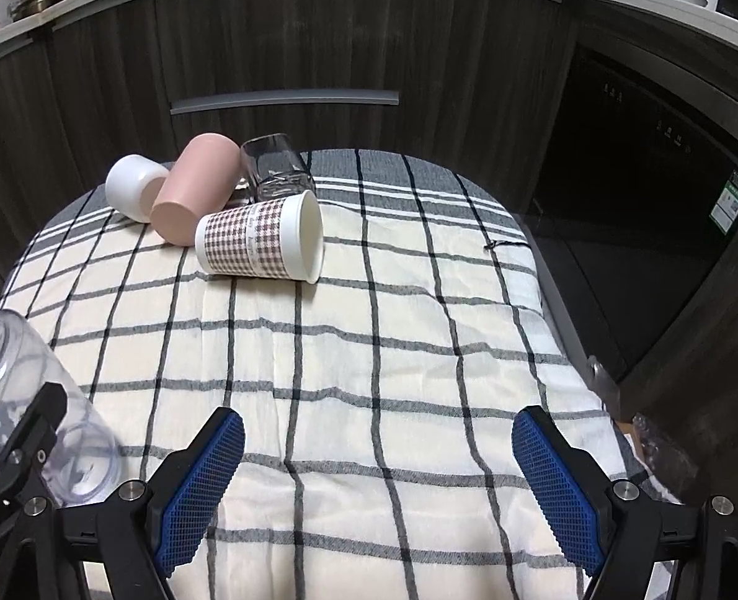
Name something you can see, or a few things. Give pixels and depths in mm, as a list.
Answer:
- cloth (372,378): 252 mm

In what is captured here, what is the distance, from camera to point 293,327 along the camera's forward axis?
11.05 inches

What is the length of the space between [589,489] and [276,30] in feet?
3.09

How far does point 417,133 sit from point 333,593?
3.131 ft

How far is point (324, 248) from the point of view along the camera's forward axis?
1.116 feet

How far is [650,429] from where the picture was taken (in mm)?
474

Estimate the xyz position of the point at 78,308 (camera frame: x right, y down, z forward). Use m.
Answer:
(-0.269, 0.006, 0.278)

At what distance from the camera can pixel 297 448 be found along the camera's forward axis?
0.22m

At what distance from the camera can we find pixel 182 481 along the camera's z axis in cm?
7.2

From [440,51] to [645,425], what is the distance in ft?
2.87

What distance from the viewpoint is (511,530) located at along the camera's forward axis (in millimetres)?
180

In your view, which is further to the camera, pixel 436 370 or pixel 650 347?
pixel 650 347

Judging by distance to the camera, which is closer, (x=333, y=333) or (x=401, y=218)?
(x=333, y=333)

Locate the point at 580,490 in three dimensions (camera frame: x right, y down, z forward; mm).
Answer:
(46, 41, 66)

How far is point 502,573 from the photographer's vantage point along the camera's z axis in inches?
6.39

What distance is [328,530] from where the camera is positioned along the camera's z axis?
18.2cm

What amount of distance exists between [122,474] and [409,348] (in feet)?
0.72

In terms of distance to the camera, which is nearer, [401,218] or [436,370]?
[436,370]
